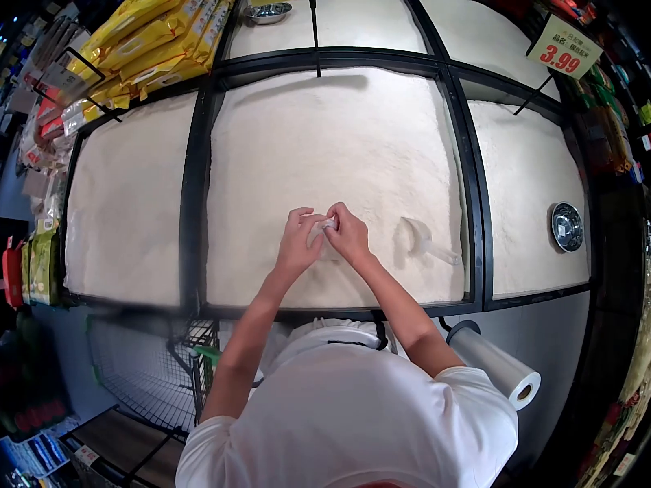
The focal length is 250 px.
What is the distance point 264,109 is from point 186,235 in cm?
43.6

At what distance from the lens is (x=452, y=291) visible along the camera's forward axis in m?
0.663

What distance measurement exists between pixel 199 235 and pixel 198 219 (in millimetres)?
43

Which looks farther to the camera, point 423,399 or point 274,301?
point 274,301

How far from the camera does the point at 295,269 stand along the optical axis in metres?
0.455

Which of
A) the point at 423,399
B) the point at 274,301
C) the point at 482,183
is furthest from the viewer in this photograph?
the point at 482,183

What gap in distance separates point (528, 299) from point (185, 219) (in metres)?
1.043

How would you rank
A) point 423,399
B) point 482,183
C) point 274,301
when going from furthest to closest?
point 482,183 → point 274,301 → point 423,399

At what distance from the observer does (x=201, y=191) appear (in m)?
0.637

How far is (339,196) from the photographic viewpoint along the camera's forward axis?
2.144ft

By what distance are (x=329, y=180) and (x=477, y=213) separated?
420mm

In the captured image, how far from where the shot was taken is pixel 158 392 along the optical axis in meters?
0.862

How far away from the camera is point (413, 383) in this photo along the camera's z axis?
23.1cm

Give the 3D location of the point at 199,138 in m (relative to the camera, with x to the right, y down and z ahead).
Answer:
(-0.377, -0.326, 0.643)

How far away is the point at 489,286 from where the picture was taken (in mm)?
586

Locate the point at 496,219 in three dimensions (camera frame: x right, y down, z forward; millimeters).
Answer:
(571, -86, 691)

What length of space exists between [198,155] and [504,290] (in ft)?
3.477

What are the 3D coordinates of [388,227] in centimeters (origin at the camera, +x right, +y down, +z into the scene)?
(17.6, -4.7, 68.9)

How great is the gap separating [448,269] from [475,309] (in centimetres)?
14.6

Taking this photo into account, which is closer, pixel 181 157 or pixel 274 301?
pixel 274 301

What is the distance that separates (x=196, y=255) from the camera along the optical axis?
61.3 centimetres

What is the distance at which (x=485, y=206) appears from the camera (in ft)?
1.969

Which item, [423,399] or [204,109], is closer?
[423,399]
